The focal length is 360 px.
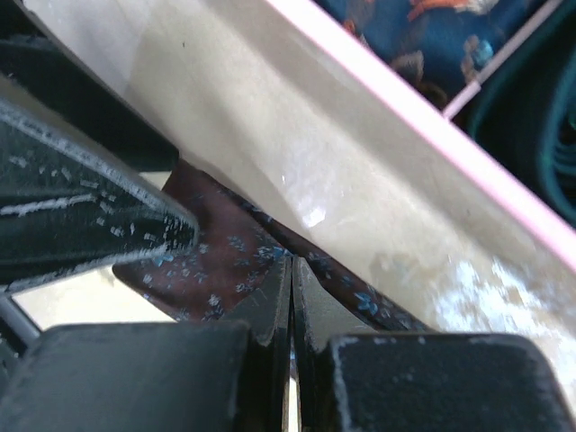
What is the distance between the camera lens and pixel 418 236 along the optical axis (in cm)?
15.2

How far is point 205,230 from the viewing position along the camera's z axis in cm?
16.7

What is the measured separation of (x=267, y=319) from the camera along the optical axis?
0.084 m

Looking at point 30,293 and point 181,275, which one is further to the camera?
point 30,293

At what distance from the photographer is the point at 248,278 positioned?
0.538 feet

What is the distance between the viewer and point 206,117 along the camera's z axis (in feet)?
0.547

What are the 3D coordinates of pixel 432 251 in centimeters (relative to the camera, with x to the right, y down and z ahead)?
(5.9, 1.3, 15.2)

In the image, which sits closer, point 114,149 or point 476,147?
point 476,147

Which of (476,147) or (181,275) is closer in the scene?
(476,147)

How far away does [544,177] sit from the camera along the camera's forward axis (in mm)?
70

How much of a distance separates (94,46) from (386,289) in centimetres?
18.5

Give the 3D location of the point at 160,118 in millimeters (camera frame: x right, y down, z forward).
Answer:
(-66, -51, 173)

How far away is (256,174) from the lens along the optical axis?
0.166 meters

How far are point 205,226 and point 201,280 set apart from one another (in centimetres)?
2.6

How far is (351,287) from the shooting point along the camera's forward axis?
0.160 m

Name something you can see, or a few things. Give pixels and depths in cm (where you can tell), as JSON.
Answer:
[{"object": "tie", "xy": [225, 261]}, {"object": "pink box wall", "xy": [423, 126], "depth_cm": 6.6}]

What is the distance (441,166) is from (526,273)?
56mm

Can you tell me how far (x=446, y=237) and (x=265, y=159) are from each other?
8.7cm
